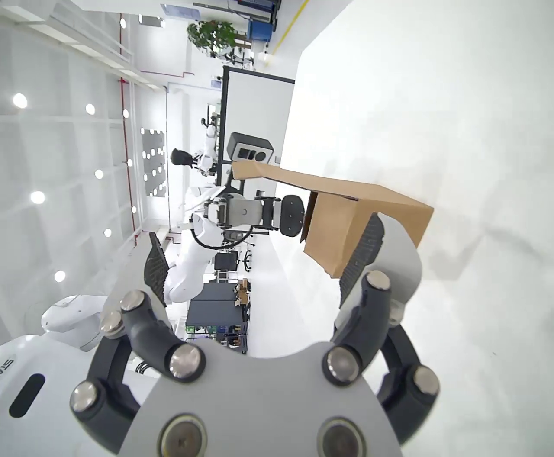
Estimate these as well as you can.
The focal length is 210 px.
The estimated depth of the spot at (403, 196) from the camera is 20 cm.
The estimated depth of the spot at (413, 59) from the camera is 20 cm.
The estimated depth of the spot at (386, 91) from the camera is 24 cm.
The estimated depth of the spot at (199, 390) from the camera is 5 cm.
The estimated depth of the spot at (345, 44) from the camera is 34 cm.
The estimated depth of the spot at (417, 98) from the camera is 20 cm.
